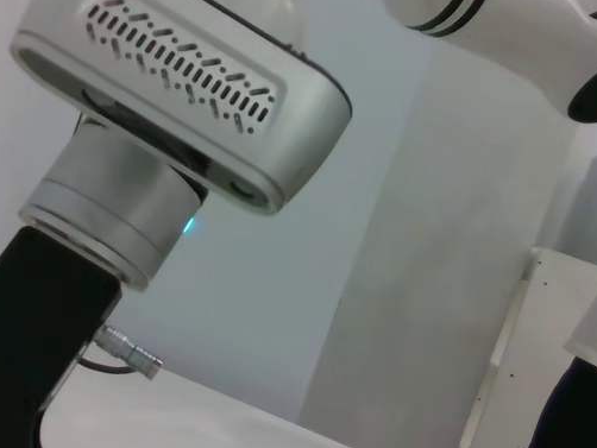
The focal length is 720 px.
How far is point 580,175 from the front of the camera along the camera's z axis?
11.699 ft

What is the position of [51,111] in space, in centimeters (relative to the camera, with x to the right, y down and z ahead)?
(-30.2, -13.9, 87.8)

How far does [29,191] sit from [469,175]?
1.168m

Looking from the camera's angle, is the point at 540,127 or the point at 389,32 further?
the point at 540,127

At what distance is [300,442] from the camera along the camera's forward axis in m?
0.791

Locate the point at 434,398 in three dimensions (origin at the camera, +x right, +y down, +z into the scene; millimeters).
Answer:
(348, 450, 1887)

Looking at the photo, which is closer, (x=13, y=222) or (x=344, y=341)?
(x=13, y=222)

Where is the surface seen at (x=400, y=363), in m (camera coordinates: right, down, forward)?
(0.254, 0.349, 1.833)

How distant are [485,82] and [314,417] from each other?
0.921m

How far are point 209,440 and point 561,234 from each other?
125.59 inches

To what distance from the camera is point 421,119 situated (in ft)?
5.637

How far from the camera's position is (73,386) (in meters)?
0.704

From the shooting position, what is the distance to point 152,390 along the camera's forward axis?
788 millimetres

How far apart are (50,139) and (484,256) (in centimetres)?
122.9

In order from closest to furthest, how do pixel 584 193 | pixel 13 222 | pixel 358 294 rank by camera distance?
pixel 13 222, pixel 358 294, pixel 584 193

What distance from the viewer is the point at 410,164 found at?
68.14 inches

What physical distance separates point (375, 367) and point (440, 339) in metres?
0.184

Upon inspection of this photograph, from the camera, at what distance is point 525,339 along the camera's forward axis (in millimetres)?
1849

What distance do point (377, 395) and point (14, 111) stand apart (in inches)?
50.49

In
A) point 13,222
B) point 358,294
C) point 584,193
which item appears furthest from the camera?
point 584,193

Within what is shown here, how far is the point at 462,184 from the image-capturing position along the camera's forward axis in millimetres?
1782

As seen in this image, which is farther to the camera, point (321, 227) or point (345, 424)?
point (345, 424)

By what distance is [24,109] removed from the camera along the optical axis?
0.821m
